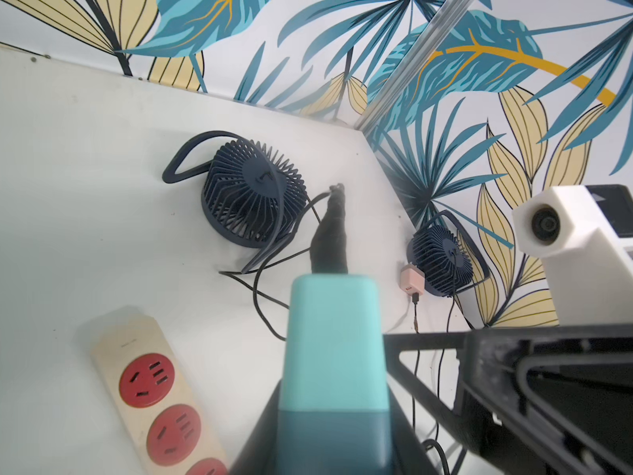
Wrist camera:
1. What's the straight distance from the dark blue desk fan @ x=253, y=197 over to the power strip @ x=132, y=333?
approx. 6.8in
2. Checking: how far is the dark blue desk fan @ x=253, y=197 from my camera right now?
approx. 12.8in
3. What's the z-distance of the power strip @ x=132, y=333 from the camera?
approx. 9.1in
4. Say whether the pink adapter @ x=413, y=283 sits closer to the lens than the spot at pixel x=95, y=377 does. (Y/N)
N
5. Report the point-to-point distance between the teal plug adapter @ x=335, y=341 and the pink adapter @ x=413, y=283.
approx. 17.6in
